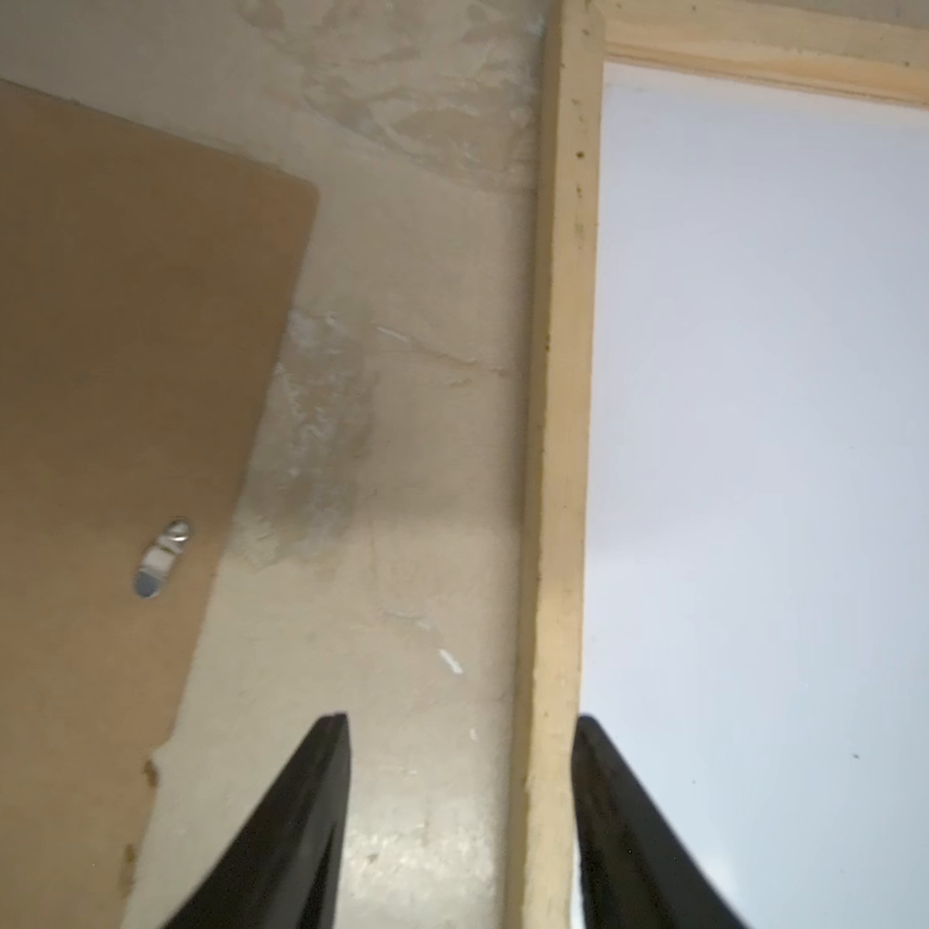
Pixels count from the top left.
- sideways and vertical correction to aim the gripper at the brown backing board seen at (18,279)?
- left: 5.1 inches, up: 2.4 inches
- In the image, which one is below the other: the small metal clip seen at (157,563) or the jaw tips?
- the jaw tips
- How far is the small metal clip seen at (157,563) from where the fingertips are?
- ~4.4 inches
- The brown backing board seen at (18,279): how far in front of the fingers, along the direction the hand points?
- ~4.0 inches
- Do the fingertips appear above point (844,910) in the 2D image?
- yes
